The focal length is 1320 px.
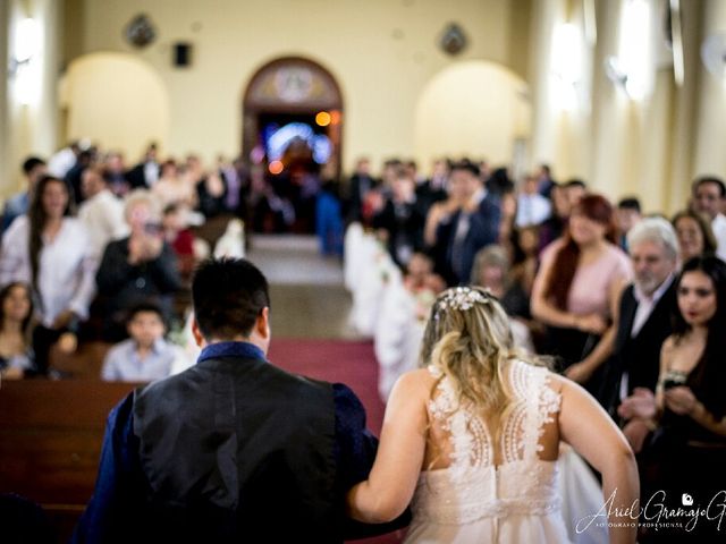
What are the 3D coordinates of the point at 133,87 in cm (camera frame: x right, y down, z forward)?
(-434, -348, 2486)

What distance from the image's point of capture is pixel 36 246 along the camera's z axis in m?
8.36

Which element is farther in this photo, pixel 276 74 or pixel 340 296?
pixel 276 74

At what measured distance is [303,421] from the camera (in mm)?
3105

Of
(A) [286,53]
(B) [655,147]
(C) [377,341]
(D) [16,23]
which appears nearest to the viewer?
(C) [377,341]

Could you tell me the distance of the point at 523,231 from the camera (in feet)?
34.4

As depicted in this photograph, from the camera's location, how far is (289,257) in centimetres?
2038

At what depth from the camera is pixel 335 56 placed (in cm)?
2323

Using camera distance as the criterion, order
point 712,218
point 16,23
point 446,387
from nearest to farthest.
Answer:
point 446,387
point 712,218
point 16,23

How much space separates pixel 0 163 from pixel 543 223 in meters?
8.99

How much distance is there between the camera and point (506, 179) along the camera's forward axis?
671 inches

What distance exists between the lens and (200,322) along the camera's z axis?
10.3 feet

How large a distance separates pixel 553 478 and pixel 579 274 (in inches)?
134

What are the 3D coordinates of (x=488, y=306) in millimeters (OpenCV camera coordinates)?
(332, 92, 3480)

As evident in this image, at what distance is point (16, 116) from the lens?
18.6 meters

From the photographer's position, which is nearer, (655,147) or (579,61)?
(655,147)

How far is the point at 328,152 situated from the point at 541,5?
219 inches

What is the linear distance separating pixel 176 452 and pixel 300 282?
13813 mm

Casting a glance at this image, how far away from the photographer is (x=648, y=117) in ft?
47.7

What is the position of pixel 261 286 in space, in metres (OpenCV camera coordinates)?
(-0.25, 0.03, 3.18)

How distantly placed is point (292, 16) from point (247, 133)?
221 cm

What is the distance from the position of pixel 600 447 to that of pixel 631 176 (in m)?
12.9

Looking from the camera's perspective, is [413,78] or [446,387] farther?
[413,78]
